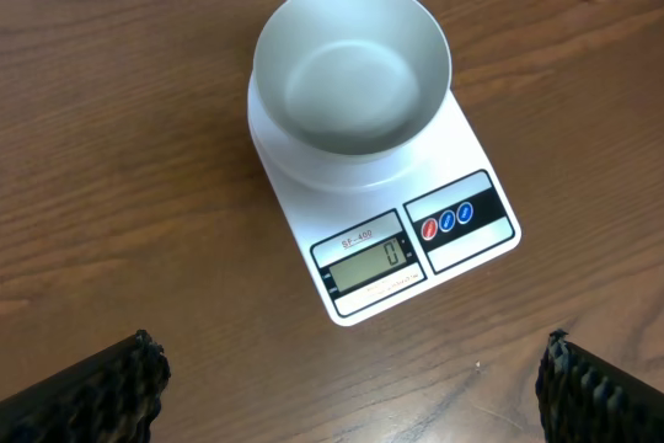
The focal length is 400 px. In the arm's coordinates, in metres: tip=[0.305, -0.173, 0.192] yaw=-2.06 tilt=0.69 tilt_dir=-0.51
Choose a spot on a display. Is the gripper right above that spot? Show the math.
Display: at (383, 257)
Spot straight below the gripper: (346, 332)
Error right in the picture ≈ 0.025 m
Error up in the picture ≈ 0.052 m
Picture right, in the arm's axes = (cos(yaw), sin(yaw)) = (cos(-2.06), sin(-2.06)) = (-0.470, -0.883)
Picture up, in the arm's axes = (-sin(yaw), cos(yaw)) = (0.883, -0.470)
Move = error right · picture right + error up · picture up = 0.025 · (-0.470, -0.883) + 0.052 · (0.883, -0.470) = (0.034, -0.047) m
New position = tip + move = (0.305, -0.173) + (0.034, -0.047) = (0.339, -0.220) m
Distance to move = √(0.034² + (-0.047)²) = 0.058 m
Lined up (within 0.02 m)? 0.058 ≥ 0.02, so no
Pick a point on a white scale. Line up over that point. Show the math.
White scale: at (402, 219)
Spot straight below the gripper: (346, 332)
Error right in the picture ≈ 0.039 m
Error up in the picture ≈ 0.078 m
Picture right, in the arm's axes = (cos(yaw), sin(yaw)) = (cos(-2.06), sin(-2.06)) = (-0.470, -0.883)
Picture up, in the arm's axes = (-sin(yaw), cos(yaw)) = (0.883, -0.470)
Move = error right · picture right + error up · picture up = 0.039 · (-0.470, -0.883) + 0.078 · (0.883, -0.470) = (0.051, -0.071) m
New position = tip + move = (0.305, -0.173) + (0.051, -0.071) = (0.356, -0.244) m
Distance to move = √(0.051² + (-0.071)²) = 0.087 m
Lined up to begin with (within 0.02 m)? 0.087 ≥ 0.02, so no
